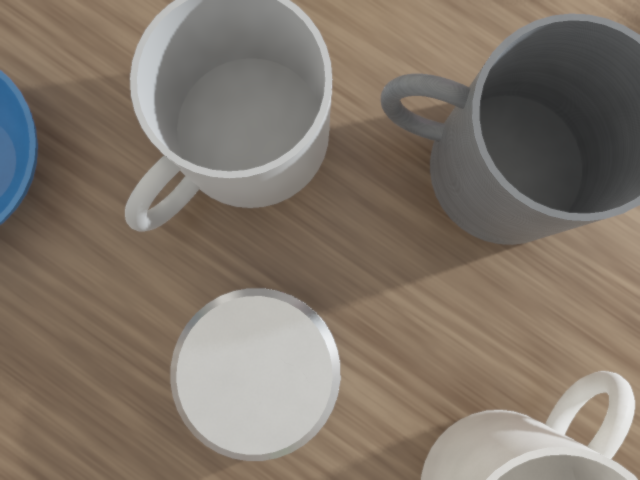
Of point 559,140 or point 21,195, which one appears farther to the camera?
point 559,140

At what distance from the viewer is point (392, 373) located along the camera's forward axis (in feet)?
1.110

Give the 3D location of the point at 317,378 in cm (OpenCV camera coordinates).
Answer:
(-0.1, 6.8, 30.4)

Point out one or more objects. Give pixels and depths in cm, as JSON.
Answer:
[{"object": "can", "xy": [255, 374], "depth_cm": 30.4}]

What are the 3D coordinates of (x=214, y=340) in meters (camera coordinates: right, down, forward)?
(-0.052, 0.050, 0.305)

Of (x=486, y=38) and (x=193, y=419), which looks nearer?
(x=193, y=419)

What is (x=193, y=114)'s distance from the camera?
1.147 ft

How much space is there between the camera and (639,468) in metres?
0.333

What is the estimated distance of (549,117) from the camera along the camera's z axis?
35.0 centimetres

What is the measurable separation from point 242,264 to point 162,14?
0.448 feet

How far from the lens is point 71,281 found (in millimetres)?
343

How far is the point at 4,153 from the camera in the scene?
1.138ft

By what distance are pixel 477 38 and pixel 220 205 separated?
17.8 cm

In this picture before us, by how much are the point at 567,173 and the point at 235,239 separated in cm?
19.0

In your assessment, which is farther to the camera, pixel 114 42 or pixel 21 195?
pixel 114 42

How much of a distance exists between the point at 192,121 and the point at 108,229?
7.7cm

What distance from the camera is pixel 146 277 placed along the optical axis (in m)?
0.344

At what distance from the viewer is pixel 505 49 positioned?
26.0 cm
